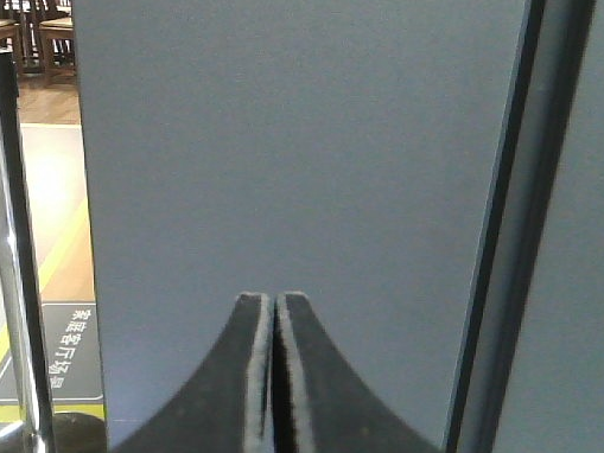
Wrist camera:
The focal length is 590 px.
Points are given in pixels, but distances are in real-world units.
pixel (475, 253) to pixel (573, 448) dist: 25.0 cm
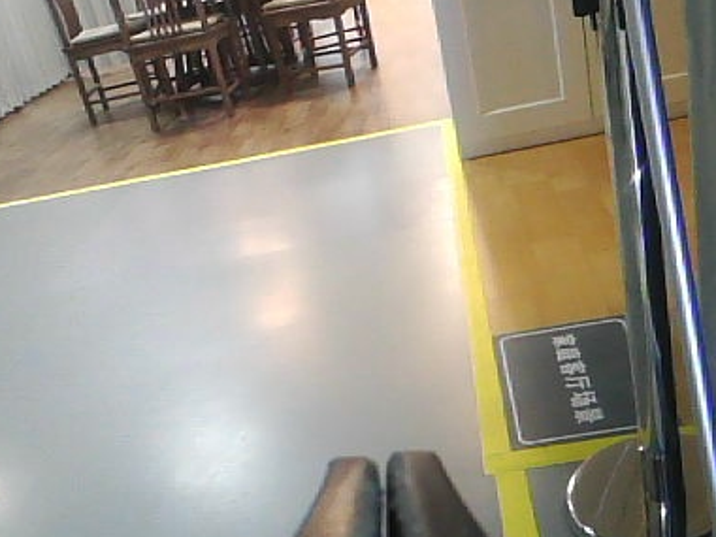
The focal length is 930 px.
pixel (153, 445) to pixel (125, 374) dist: 40.7 cm
